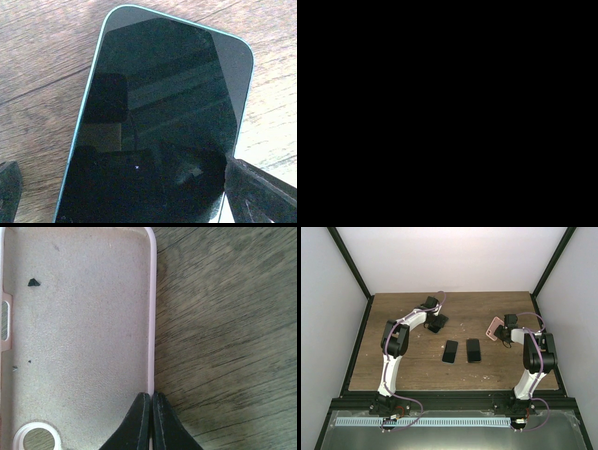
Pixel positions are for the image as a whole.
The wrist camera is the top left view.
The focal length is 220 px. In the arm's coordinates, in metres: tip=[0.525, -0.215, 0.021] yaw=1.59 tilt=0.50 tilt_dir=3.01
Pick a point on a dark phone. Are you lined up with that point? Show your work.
Dark phone: at (164, 114)
Going straight down, the gripper lands at: (122, 172)
Offset right in the picture: about 0.018 m
Offset up in the picture: about 0.026 m
Picture right, in the arm's axes = (cos(yaw), sin(yaw)) = (cos(1.59), sin(1.59)) = (-0.019, 1.000)
Picture up, in the arm's axes = (-sin(yaw), cos(yaw)) = (-1.000, -0.019)
Move = offset right * picture right + offset up * picture up = 0.018 * (-0.019, 1.000) + 0.026 * (-1.000, -0.019) = (-0.026, 0.018) m
New position = tip + move = (0.525, -0.215) + (-0.026, 0.018) = (0.499, -0.197) m
Distance to move = sqrt((-0.026)^2 + 0.018^2) = 0.032 m
Lined up (within 0.02 m)? 0.032 >= 0.02, so no
